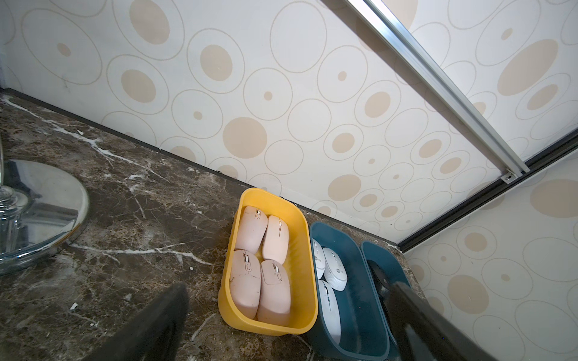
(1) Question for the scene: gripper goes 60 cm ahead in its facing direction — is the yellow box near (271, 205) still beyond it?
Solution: No.
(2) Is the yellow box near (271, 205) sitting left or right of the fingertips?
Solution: Left.
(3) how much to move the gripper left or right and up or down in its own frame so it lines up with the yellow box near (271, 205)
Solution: Left by 3.4 cm, down by 17.2 cm.
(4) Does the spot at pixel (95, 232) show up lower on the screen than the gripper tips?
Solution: No.
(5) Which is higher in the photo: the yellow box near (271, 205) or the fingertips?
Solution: The yellow box near (271, 205).
